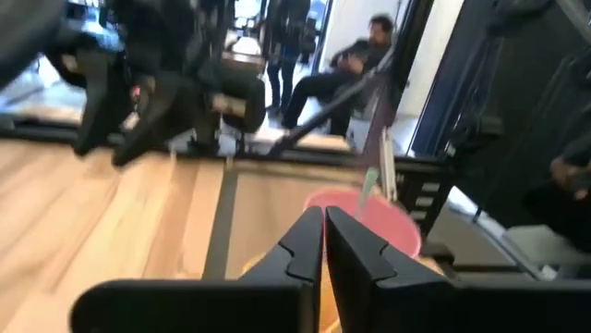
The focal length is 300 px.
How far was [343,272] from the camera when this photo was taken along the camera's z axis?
80 mm

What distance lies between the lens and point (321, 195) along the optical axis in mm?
428

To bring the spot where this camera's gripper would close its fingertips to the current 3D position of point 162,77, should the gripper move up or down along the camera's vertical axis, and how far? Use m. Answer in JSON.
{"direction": "up", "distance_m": 0.098}

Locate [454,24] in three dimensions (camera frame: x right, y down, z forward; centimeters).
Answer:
(132.4, -121.6, 249.2)

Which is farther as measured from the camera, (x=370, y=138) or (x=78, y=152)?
(x=370, y=138)

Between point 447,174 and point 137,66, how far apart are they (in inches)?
27.16

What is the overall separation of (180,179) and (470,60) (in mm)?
2539

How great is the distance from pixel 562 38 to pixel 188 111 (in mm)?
693

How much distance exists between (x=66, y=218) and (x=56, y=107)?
1.343ft

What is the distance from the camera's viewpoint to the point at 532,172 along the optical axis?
1881mm

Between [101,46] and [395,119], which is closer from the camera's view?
[101,46]

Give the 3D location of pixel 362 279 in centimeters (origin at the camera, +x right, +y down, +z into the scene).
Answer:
(1.4, 2.4, 6.5)

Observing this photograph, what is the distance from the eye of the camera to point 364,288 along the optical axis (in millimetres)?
64

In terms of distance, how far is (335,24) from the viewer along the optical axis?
3.145 m

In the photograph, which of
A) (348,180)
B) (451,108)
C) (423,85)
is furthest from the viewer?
(423,85)

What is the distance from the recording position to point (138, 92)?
26.5cm

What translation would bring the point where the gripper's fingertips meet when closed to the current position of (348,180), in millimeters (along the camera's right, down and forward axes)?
(98, 5, 524)

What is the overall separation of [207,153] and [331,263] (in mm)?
538

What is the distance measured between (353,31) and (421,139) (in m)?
1.366

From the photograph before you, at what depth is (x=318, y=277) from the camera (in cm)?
6.6

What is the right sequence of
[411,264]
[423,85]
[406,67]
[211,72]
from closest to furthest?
[411,264] < [211,72] < [406,67] < [423,85]

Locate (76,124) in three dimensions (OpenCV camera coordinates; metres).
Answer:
(-0.448, -0.091, 0.598)

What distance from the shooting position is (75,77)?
0.257 meters

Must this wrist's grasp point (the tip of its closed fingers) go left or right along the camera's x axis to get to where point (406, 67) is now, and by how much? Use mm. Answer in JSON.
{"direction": "right", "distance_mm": 200}

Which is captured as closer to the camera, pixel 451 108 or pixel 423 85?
pixel 451 108

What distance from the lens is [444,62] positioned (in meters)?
2.585

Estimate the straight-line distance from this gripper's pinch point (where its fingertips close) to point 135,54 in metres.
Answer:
0.227
